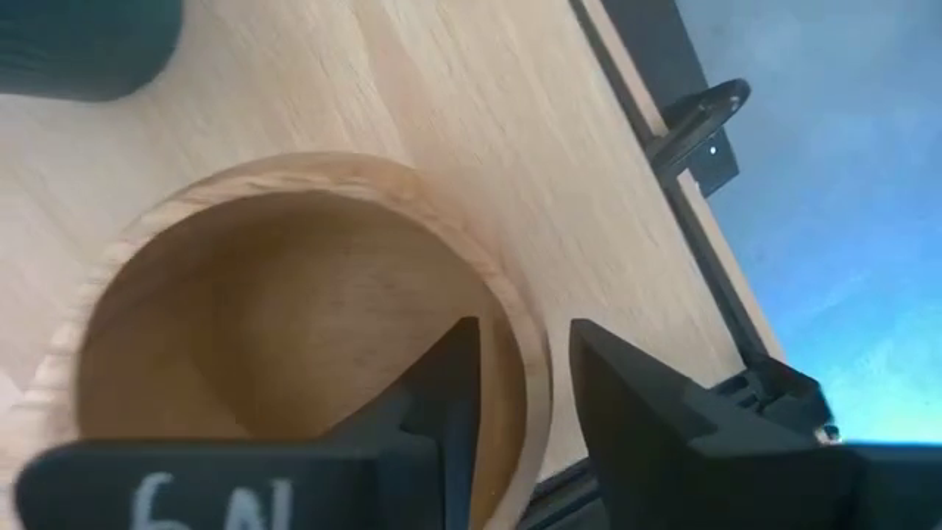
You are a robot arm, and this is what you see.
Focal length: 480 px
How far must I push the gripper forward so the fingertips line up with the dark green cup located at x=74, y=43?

About 2.0 cm along the axis.

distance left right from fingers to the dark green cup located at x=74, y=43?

9.9 cm to the left, more or less.

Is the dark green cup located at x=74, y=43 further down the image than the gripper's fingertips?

No.

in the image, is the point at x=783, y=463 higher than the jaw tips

No.

